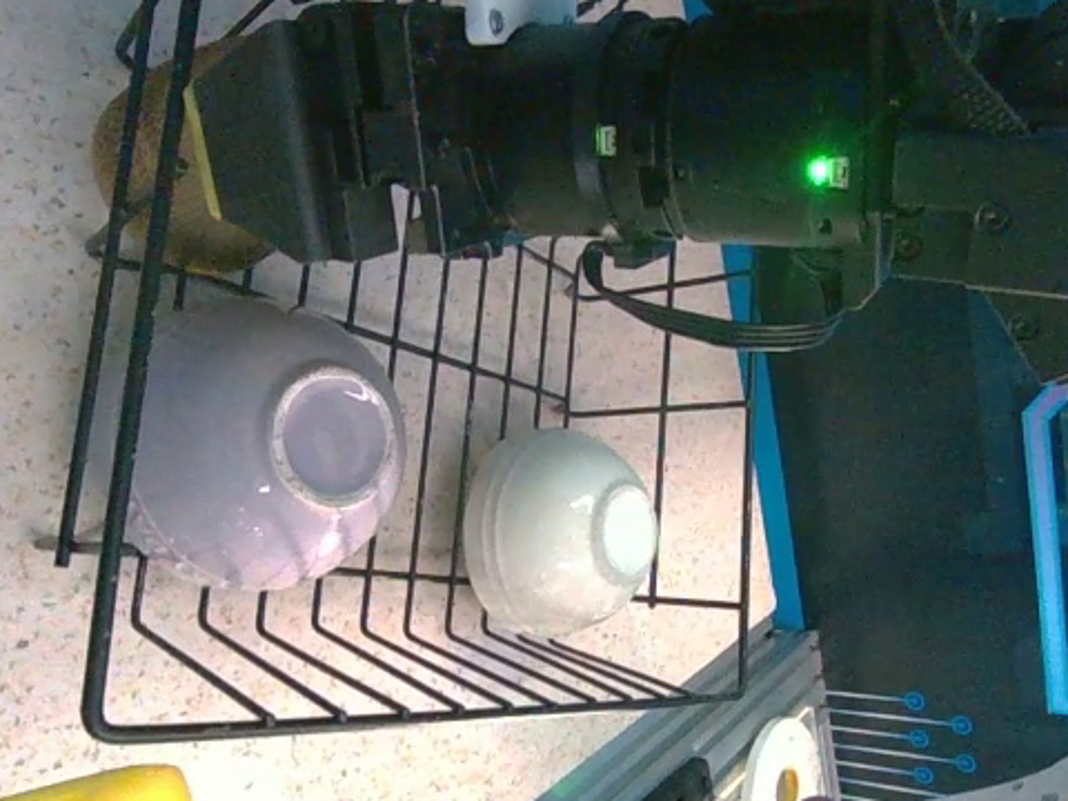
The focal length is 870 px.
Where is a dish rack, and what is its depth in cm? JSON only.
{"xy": [434, 345], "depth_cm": 45.2}
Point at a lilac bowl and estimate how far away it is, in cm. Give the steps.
Pixel: (268, 446)
Edges: (251, 589), (290, 311)
Size in pixels = √((290 - 251)² + (589 - 311)²) = 281 px
Physical size ≈ 10.1 cm
Depth = focal length · physical size / size in pixels = 870 · 10.1 / 281 = 31.3 cm
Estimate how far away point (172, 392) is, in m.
0.287
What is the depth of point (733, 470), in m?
0.706
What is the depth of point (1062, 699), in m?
0.695
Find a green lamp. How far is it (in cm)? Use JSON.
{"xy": [819, 172], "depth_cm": 19.5}
